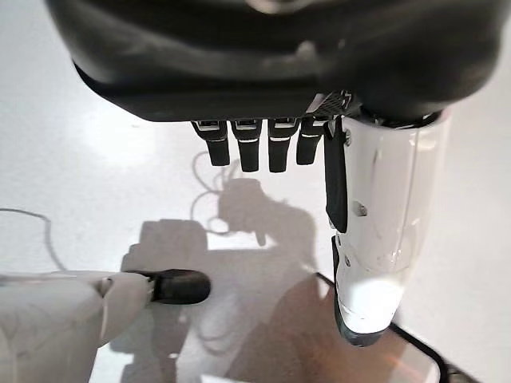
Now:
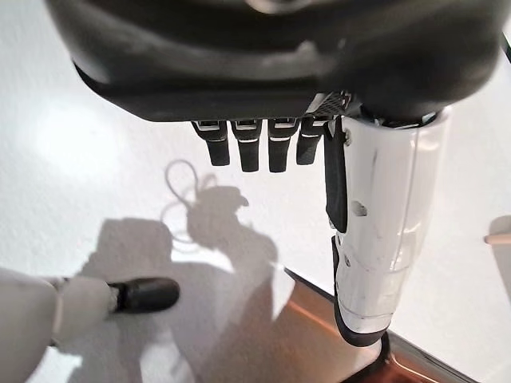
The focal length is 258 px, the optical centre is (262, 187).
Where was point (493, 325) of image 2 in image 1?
out of view
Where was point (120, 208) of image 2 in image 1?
[157, 200]
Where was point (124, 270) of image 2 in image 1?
[159, 260]
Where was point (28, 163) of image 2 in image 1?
[75, 153]
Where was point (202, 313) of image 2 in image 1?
[232, 310]
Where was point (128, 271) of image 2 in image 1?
[163, 262]
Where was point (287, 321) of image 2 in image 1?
[318, 326]
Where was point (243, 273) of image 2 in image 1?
[275, 272]
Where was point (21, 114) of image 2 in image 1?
[71, 106]
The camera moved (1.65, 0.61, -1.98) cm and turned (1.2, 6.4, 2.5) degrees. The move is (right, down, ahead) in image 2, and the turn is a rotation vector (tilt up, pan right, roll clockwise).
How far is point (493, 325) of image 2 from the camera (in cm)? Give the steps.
Match in image 1: out of view, so can't triangulate
Depth by eye ≈ 81.0 cm
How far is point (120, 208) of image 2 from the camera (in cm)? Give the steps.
Match in image 1: (157, 200)
Lens distortion: small
Without the rotation = (157, 200) rotated by (-1.2, -6.4, -2.5) degrees = (122, 212)
Shift in y = 212 - 208 = 4 px, too small to triangulate
Depth by eye ≈ 58.0 cm
